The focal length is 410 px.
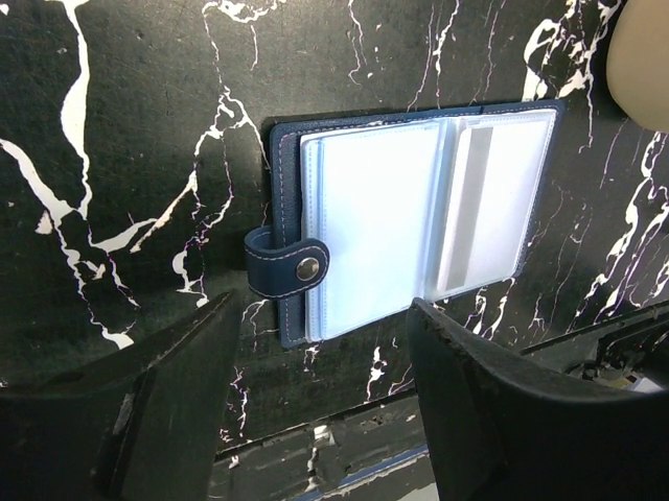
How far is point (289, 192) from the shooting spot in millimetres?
157

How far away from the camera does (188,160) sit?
14.1 cm

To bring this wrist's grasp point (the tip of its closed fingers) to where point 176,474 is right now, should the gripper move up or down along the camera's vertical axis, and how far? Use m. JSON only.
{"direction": "down", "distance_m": 0.030}

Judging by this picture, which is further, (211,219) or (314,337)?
(314,337)

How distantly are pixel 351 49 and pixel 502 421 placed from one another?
0.132 metres

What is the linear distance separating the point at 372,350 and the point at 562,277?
0.161 meters

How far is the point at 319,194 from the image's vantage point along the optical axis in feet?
0.511

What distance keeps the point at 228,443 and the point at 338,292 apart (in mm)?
104

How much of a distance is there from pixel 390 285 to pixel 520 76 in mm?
116

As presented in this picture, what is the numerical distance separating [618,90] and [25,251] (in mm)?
274

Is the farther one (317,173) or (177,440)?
(317,173)

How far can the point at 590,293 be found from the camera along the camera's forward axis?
323 millimetres

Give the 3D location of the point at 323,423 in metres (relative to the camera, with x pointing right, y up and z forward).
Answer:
(-0.002, -0.102, 0.245)

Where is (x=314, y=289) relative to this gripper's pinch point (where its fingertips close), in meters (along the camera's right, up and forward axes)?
(-0.004, 0.003, 0.027)

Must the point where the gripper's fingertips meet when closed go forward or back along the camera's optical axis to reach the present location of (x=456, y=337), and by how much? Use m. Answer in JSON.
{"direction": "back", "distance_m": 0.048}

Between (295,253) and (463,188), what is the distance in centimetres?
9.3

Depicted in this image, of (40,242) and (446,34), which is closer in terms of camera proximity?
(40,242)

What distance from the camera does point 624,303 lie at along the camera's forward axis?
364 millimetres

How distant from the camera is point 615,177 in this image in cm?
26.5

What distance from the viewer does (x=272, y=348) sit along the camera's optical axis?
197 mm

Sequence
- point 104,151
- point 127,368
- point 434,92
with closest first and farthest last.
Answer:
point 127,368 → point 104,151 → point 434,92

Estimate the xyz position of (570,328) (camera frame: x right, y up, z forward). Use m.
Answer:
(0.202, -0.062, 0.337)

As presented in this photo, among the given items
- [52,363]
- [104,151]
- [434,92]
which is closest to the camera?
[104,151]

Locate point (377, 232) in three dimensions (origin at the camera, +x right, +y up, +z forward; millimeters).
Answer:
(22, 9, 178)

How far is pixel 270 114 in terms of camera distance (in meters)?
0.146

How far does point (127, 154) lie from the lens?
0.131m

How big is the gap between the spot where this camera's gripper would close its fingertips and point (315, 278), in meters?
0.012
